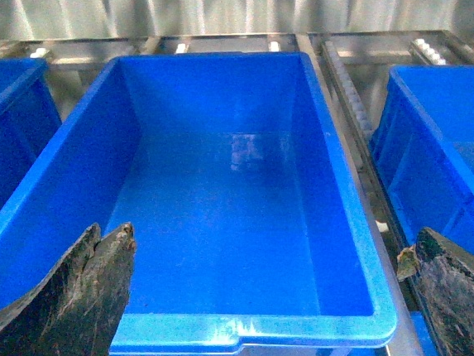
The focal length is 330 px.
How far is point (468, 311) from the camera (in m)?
0.078
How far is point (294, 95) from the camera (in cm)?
67.8
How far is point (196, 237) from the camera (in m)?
0.506
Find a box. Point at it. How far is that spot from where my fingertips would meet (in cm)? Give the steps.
Where the fingertips would meet: pixel (273, 235), depth ~ 10.0 cm
Box: pixel (247, 326), depth ~ 22.7 cm
Forward = object depth - fingertip depth = 22.7 - 10.0 = 12.7 cm
Right of the fingertips ~ -0.8 cm
Down from the fingertips ~ 9.2 cm
Straight-line distance = sqrt(forward**2 + right**2 + down**2) = sqrt(12.7**2 + (-0.8)**2 + 9.2**2) = 15.7 cm
